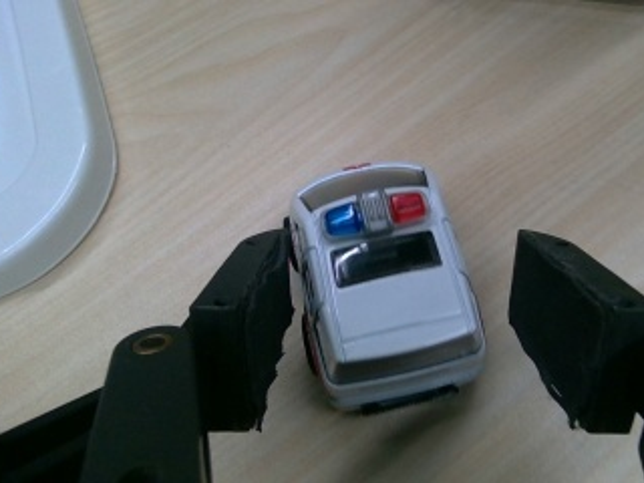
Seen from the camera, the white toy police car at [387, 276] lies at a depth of 0.10 meters.
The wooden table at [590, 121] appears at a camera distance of 0.14 meters.
